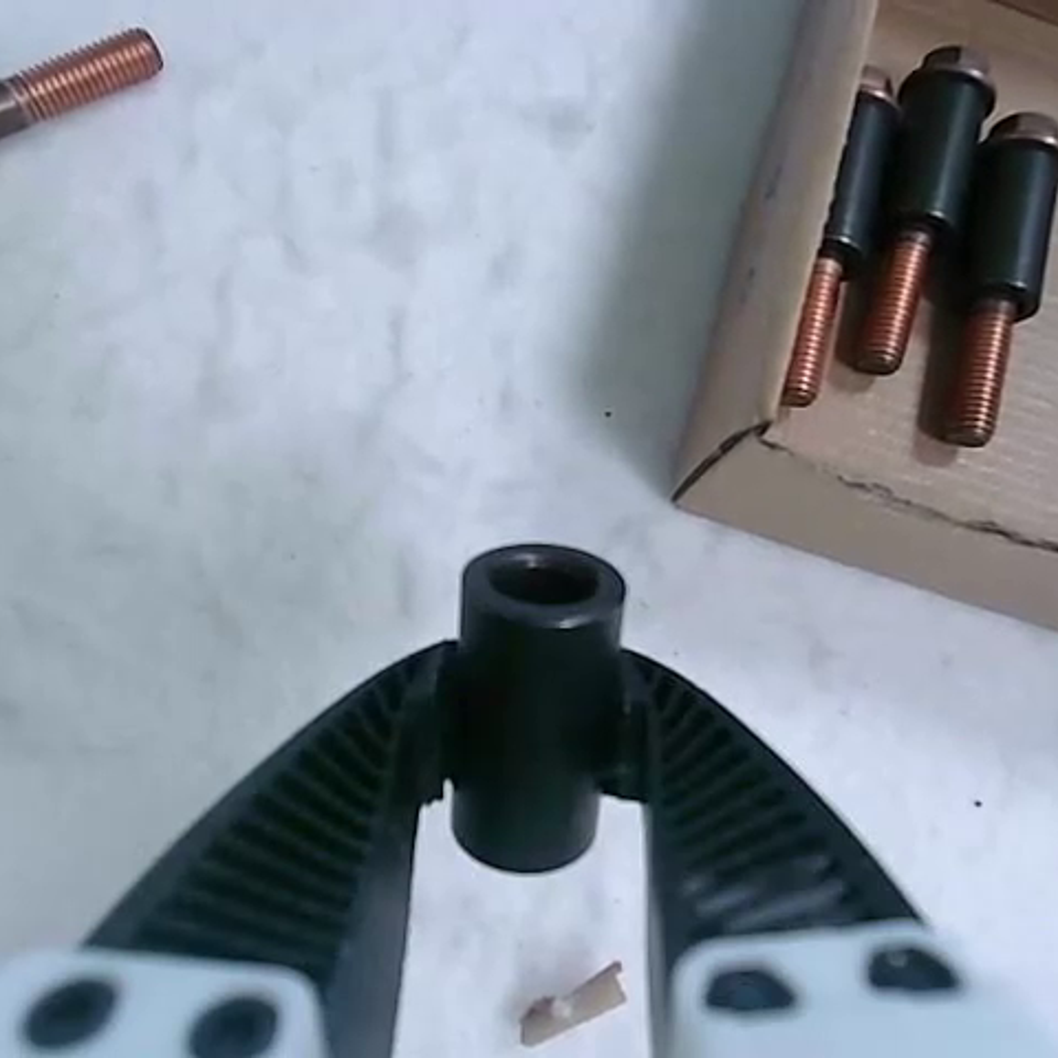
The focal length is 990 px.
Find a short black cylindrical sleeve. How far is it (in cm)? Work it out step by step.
Location: (536, 772)
Endpoints: (530, 871), (537, 545)
Apparent size = √((537 − 530)² + (871 − 545)²) = 326 px
Actual size ≈ 4.2 cm
Depth = focal length × actual size / apparent size = 990 × 4.2 / 326 = 12.8 cm
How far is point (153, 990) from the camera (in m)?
0.073
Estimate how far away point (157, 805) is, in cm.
17.3
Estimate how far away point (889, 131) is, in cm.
21.5
